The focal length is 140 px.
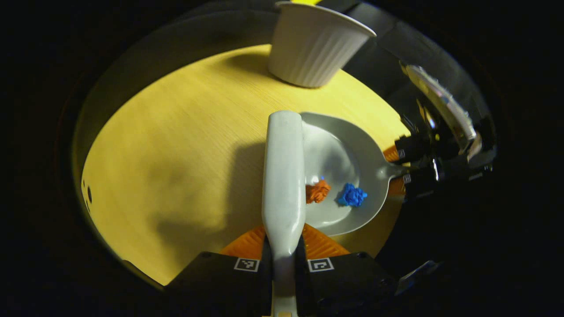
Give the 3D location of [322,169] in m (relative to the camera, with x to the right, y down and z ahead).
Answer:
(0.066, 0.014, 0.218)

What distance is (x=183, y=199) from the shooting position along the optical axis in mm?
170

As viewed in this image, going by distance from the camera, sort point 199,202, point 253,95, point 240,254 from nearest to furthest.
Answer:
point 240,254, point 199,202, point 253,95

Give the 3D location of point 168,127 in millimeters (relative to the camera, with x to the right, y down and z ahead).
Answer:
(-212, -72, 196)

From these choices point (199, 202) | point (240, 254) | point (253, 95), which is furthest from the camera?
point (253, 95)

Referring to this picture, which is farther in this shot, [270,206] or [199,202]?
[199,202]

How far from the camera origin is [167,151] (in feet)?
0.605

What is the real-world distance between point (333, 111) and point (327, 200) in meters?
0.205

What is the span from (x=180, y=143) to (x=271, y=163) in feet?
0.608

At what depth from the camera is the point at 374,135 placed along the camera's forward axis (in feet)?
0.872

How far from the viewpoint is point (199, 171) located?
190 millimetres

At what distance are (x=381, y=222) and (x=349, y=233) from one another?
3.49 inches

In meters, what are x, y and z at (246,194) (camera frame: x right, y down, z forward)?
(-0.051, 0.054, 0.195)

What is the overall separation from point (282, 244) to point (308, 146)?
0.551ft

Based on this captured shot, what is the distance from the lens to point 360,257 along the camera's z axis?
63 mm

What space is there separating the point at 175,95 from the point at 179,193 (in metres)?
0.250

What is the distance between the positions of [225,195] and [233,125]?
0.132 m

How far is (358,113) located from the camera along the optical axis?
0.282m

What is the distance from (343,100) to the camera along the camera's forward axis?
289 mm

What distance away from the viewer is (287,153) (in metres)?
0.121

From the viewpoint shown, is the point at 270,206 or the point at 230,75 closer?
the point at 270,206

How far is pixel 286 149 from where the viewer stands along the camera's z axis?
0.122 m

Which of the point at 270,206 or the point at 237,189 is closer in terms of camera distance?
the point at 270,206
